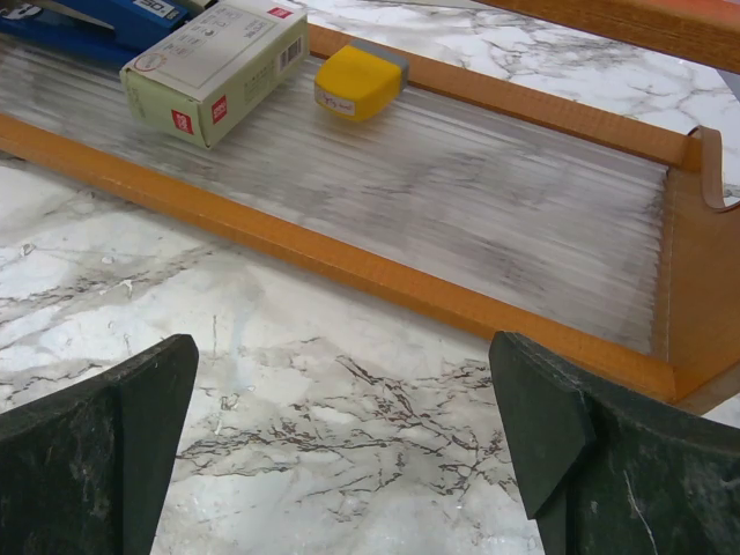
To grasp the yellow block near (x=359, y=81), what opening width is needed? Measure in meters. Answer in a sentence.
The yellow block near (x=359, y=81) is approximately 0.05 m in width.
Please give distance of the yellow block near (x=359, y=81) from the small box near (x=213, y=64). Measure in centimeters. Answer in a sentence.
The estimated distance from the small box near (x=213, y=64) to the yellow block near (x=359, y=81) is 8 cm.
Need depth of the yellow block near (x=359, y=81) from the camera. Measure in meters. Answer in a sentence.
The range from the camera to the yellow block near (x=359, y=81) is 0.30 m.
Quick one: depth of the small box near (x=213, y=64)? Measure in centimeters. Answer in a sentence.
Measured from the camera, the small box near (x=213, y=64) is 27 cm away.
